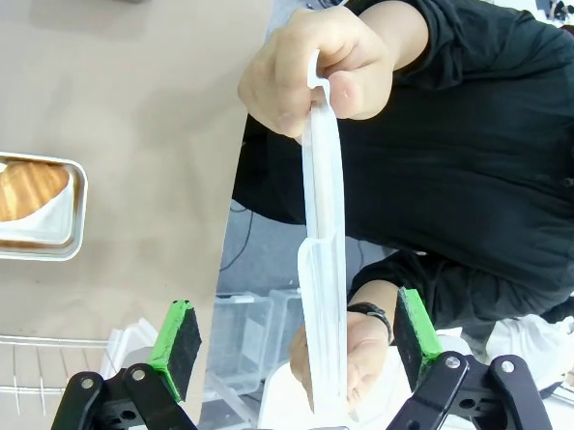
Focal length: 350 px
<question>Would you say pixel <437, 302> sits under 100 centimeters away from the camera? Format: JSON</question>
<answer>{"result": true}</answer>
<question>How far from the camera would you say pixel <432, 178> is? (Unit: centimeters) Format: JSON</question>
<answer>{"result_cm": 45.9}</answer>
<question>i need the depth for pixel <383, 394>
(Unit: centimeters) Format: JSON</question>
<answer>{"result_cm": 104.5}</answer>
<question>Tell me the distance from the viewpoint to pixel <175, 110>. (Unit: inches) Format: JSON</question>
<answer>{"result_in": 20.0}</answer>
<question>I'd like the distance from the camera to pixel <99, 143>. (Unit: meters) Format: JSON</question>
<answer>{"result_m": 0.444}</answer>
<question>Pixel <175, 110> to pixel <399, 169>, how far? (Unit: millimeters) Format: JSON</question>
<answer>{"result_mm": 347}</answer>
